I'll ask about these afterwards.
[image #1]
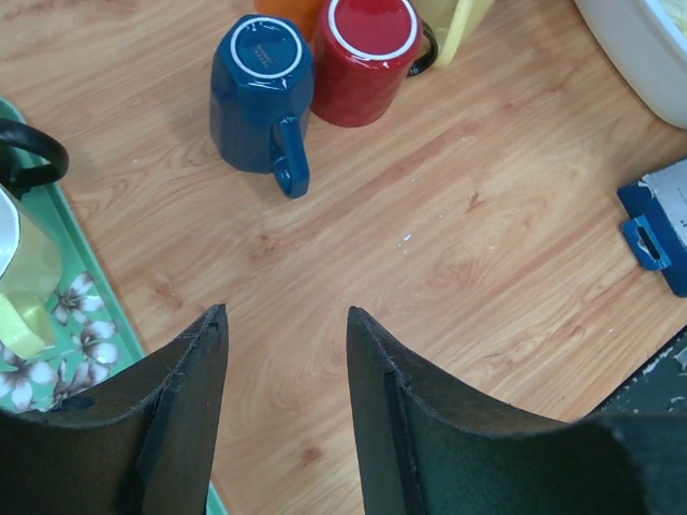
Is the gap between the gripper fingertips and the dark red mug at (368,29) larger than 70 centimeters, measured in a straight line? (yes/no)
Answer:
No.
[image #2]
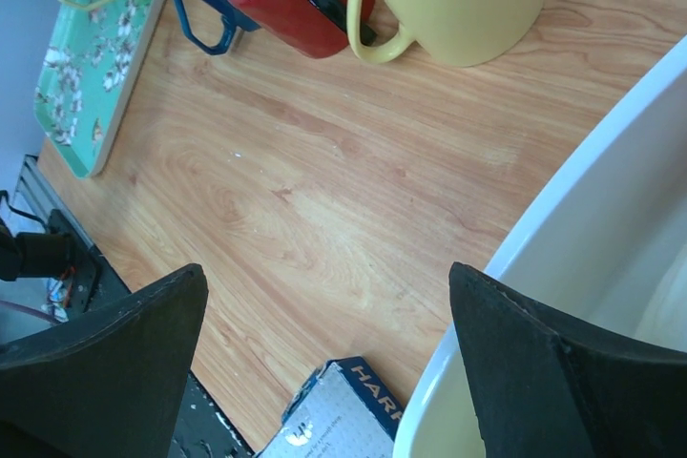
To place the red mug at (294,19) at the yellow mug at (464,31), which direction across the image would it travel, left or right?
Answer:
right
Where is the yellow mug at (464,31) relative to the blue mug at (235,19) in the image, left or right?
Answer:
right
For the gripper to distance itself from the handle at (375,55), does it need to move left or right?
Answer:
left
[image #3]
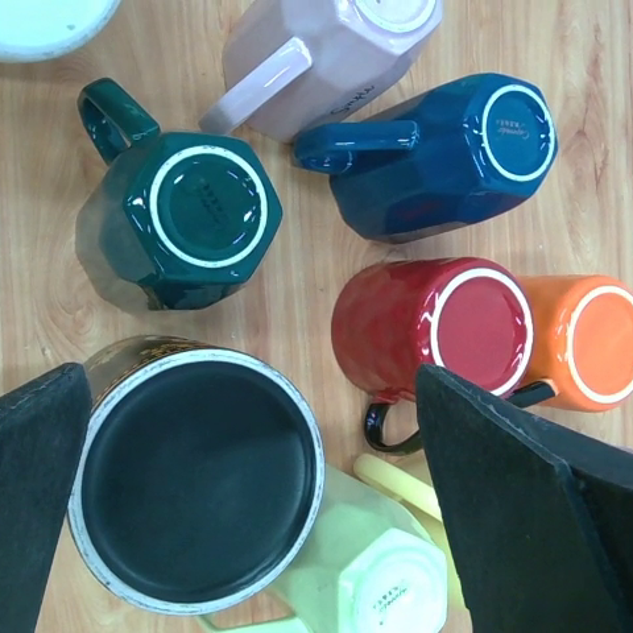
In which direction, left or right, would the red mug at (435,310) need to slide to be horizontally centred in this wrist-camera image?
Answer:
left
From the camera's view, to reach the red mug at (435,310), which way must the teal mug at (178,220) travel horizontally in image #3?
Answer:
right
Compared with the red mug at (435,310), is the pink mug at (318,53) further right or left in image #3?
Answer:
left
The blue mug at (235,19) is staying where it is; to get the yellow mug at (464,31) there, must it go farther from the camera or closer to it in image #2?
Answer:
farther
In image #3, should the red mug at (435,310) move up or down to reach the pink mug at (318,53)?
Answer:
up
